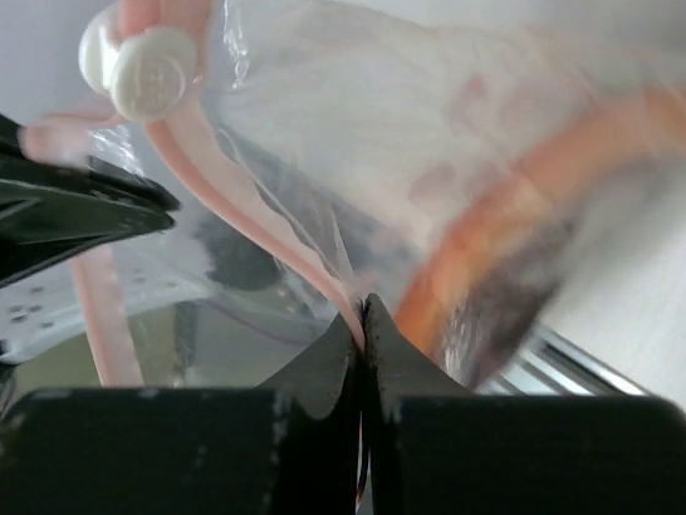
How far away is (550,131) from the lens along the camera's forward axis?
14.88 inches

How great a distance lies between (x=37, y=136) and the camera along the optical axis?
0.149m

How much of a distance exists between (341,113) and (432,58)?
0.104 metres

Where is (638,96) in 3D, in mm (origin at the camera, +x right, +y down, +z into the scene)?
(204, -111, 328)

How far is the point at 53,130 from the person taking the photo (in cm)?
15.0

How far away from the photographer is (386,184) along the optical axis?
46.8 cm

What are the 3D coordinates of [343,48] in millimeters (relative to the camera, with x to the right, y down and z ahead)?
(1, -213, 503)

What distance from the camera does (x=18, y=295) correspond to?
42.8 centimetres

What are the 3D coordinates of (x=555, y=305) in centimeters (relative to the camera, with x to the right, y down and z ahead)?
(17.7, 4.0, 39.9)

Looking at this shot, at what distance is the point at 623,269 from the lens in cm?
35.4

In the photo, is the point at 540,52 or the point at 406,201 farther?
the point at 406,201

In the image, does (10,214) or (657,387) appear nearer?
(10,214)

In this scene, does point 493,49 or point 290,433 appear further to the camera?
point 493,49

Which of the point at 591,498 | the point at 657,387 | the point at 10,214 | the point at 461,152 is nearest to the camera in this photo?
the point at 591,498

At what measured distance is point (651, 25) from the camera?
0.318 metres

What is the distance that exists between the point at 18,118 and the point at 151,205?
0.581 m

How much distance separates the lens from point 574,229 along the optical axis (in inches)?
14.32

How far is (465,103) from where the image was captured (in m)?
0.426

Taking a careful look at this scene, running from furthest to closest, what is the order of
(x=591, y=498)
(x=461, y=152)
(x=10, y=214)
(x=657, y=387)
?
(x=461, y=152) > (x=657, y=387) > (x=10, y=214) > (x=591, y=498)

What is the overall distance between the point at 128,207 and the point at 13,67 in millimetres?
571

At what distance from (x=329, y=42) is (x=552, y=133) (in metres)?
0.256

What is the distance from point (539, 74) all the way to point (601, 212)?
118 millimetres

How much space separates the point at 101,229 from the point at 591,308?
1.149 ft
